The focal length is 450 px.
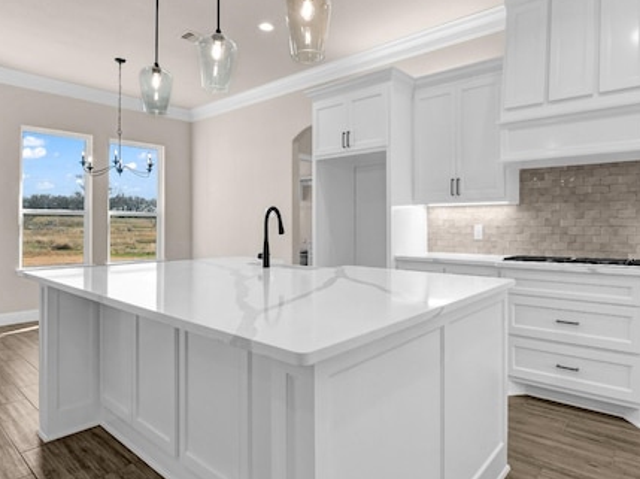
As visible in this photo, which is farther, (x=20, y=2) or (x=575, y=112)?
(x=20, y=2)

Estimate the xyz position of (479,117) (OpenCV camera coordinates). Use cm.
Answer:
(128, -98, 349)

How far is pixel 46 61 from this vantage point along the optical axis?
16.7 feet

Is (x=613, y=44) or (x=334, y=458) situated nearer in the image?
(x=334, y=458)

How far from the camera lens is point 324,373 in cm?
110

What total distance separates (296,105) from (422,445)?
462cm

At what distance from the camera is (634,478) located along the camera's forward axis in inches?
82.1

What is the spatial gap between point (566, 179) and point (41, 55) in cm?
529

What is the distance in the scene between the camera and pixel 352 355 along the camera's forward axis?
117 centimetres

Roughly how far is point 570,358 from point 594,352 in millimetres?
153

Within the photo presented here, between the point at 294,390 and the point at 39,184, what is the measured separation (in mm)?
5830

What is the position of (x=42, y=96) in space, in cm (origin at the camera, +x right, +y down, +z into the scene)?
(-337, -176, 568)

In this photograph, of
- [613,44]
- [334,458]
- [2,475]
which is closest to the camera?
[334,458]

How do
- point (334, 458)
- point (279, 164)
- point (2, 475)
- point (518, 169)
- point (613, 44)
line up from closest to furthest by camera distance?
point (334, 458)
point (2, 475)
point (613, 44)
point (518, 169)
point (279, 164)

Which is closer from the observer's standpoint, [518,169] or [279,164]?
[518,169]

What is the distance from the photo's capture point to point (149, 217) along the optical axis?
267 inches

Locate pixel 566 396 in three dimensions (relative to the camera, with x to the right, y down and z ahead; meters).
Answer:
(1.63, 1.03, 2.94)

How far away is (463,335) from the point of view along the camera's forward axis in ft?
5.58

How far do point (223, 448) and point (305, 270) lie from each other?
0.96 metres

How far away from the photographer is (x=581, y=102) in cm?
281

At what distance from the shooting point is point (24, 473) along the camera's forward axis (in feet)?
7.46

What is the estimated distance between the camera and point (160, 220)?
6865mm

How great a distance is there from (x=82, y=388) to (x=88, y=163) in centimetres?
397
